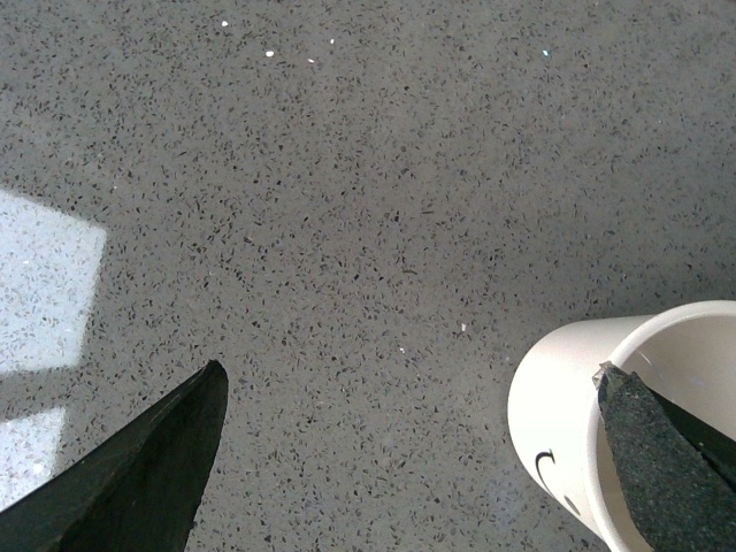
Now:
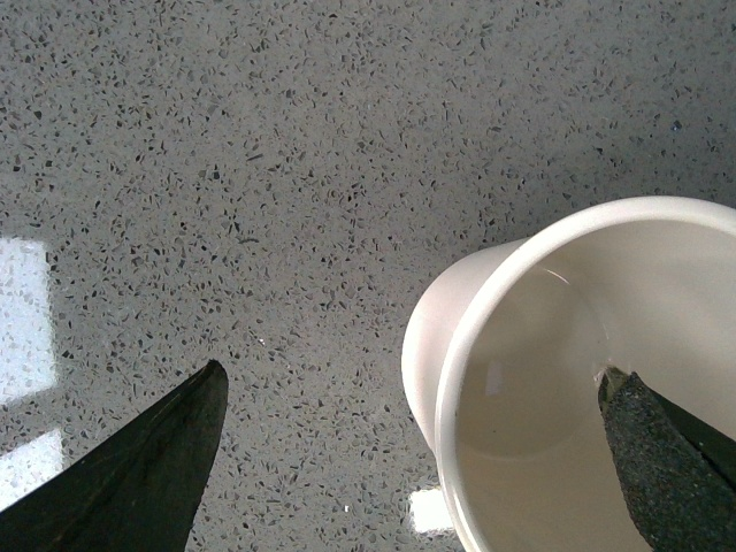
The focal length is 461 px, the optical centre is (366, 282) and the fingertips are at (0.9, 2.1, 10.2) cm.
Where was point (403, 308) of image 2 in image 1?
[514, 351]
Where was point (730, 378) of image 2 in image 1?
out of view
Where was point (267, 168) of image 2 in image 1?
[435, 222]
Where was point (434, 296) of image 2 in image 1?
[550, 347]
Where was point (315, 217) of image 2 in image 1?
[463, 267]
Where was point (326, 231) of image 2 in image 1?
[468, 279]
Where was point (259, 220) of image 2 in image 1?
[420, 258]
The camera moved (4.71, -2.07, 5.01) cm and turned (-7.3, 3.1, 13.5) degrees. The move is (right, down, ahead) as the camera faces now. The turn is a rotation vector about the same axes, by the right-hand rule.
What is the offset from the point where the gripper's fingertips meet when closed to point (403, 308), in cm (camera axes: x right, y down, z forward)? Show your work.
In image 1: (514, 351)
Lens distortion: small
Without the rotation = (514, 351) rotated by (7.3, -3.1, -13.5) degrees = (491, 259)
Parallax in x = 491 − 403 = 88 px
Pixels from centre = 491 − 366 = 125 px
Depth = (focal length × move right − pixels from centre × move ahead) / parallax = (461 × 4.71 − 125 × 5.01) / 88 = (2171.31 − 626.25) / 88 = 1545.06 / 88 = 17.6 cm
Right of the camera = (x − centre x) × depth / focal length = (403 − 366) × 17.6 / 461 = 1.4 cm
Down from the camera = (y − centre y) × depth / focal length = (308 − 282) × 17.6 / 461 = 1.0 cm
From the fingertips = (right, down, depth) − fingertips = (1.4, 1.0, 17.6) − (0.9, 2.1, 10.2) = (0.5, -1.1, 7.4) cm
Between the fingers? no
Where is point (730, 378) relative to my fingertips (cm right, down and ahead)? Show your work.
In image 1: out of view, so can't triangulate
Depth by eye ≈ 12.6 cm
Right of the camera ≈ 10.1 cm
Down from the camera ≈ 2.7 cm
From the fingertips = (right, down, depth) − fingertips = (10.1, 2.7, 12.6) − (0.9, 2.1, 10.2) = (9.2, 0.6, 2.4) cm
Between the fingers? no
